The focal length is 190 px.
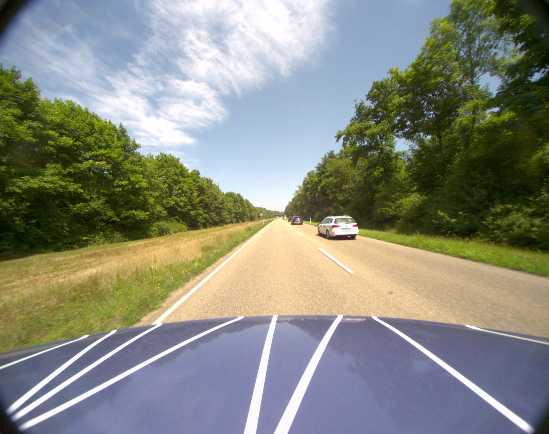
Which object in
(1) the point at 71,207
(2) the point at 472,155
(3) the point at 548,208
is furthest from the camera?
(1) the point at 71,207

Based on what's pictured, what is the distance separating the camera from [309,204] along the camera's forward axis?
6155cm

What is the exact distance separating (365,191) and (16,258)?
29256 millimetres

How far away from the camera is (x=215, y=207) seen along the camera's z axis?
51352 millimetres

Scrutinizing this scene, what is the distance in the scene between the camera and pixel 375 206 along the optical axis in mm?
20686

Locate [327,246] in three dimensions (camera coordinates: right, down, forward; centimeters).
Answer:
(274, 143, 1011)

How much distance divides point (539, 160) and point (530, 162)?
32 cm

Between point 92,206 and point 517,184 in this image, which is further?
point 92,206

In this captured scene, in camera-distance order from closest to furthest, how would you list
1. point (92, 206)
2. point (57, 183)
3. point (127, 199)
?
point (57, 183), point (92, 206), point (127, 199)

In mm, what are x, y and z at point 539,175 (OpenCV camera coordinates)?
(10300, -1702, 7532)

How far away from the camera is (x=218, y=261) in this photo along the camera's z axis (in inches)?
291

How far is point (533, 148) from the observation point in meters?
8.33

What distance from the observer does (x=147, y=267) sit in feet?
21.8

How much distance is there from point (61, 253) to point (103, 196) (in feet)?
20.4

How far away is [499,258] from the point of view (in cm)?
544

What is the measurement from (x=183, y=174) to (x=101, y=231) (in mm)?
18875

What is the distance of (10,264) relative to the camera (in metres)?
10.5

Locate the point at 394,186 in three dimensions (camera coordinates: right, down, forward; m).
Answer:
(10.19, -2.75, 16.45)

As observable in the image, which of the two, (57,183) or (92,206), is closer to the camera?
(57,183)

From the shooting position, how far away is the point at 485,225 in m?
8.80

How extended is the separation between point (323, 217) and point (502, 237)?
3511 cm

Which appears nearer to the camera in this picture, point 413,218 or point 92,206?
point 413,218

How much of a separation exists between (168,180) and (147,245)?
888 inches
